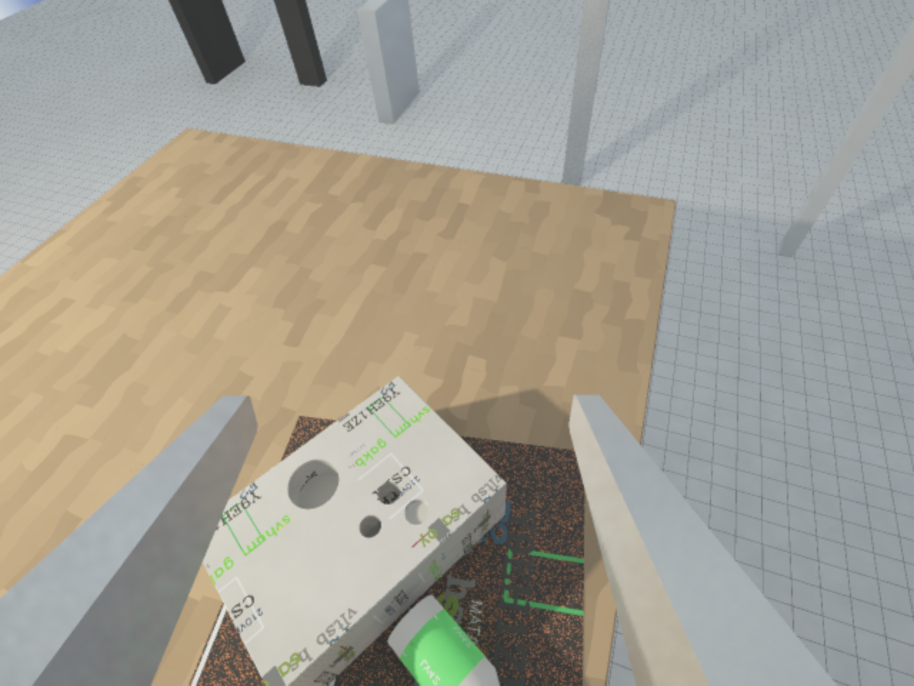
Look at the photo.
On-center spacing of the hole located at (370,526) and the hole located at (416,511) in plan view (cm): 3.8
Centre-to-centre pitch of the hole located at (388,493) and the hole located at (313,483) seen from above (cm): 6.6
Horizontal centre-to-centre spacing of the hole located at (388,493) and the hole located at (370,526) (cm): 3.0
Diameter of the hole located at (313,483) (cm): 4.4
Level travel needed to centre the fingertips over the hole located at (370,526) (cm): 9.4
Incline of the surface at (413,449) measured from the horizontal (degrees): 0
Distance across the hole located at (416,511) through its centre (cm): 2.1
